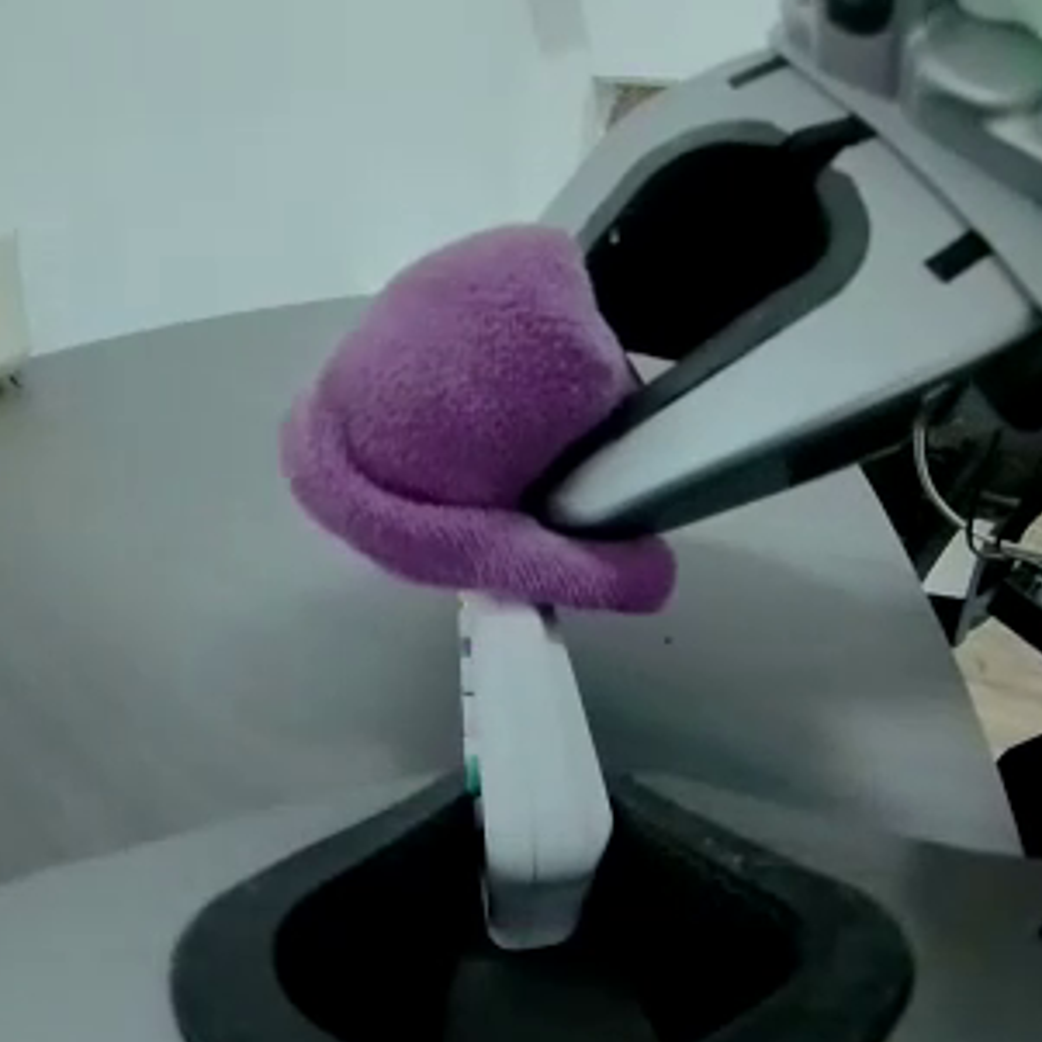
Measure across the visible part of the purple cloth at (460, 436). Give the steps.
Real size ≈ 6.0 cm
Endpoints: (421, 261), (496, 592)
Size in the image = sqrt((496 - 421)^2 + (592 - 261)^2) = 339 px
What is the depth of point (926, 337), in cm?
6.7
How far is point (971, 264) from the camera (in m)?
0.065
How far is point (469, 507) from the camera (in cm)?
9.3
